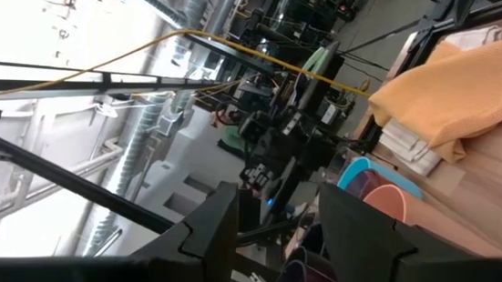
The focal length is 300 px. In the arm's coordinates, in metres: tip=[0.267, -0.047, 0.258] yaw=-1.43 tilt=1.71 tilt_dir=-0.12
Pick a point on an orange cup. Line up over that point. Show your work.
Orange cup: at (388, 197)
Going straight down, the gripper lands: below the picture
Gap right in the picture ≈ 0.017 m
Gap up in the picture ≈ 0.126 m
Picture right, in the arm's axes = (cos(yaw), sin(yaw)) = (cos(-1.43), sin(-1.43)) = (0.140, -0.990)
Picture up, in the arm's axes = (-sin(yaw), cos(yaw)) = (0.990, 0.140)
Move = gap right * picture right + gap up * picture up = 0.017 * (0.140, -0.990) + 0.126 * (0.990, 0.140) = (0.127, 0.001) m
Target = tip + move = (0.267, -0.047) + (0.127, 0.001) = (0.394, -0.046) m
Distance to move = sqrt(0.127^2 + 0.001^2) = 0.127 m
Lined up before the move (within 0.02 m)? 0.127 >= 0.02, so no
